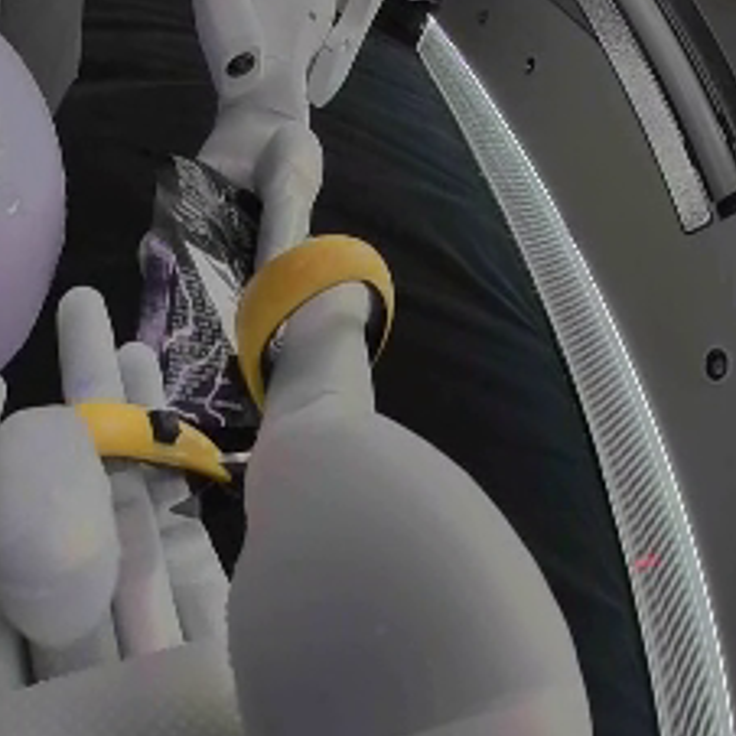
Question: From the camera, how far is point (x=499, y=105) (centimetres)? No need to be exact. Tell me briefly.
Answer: Depth: 208 centimetres.

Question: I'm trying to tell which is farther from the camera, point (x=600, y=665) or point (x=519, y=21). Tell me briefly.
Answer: Point (x=519, y=21) lies farther out.

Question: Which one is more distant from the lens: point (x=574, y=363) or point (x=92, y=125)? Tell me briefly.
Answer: The farther one is point (x=574, y=363).

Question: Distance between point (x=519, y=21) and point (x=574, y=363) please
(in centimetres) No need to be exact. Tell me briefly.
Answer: Around 144 centimetres.

